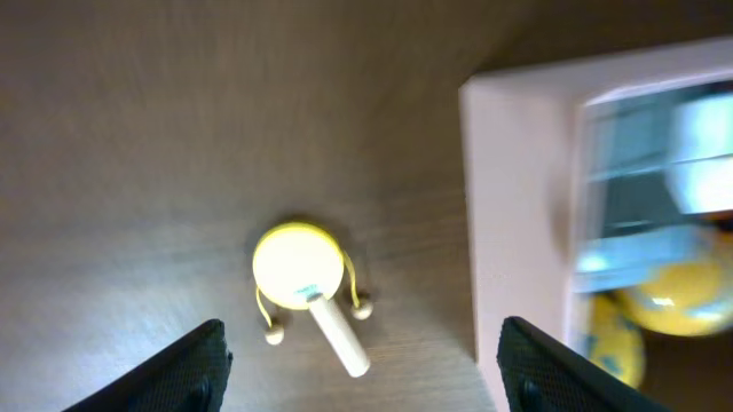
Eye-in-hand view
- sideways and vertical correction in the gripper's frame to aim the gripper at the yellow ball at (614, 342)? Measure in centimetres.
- It's 11.9 centimetres right and 6.4 centimetres down in the gripper's frame.
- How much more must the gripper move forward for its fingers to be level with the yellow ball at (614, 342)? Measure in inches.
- 2.3 inches or so.
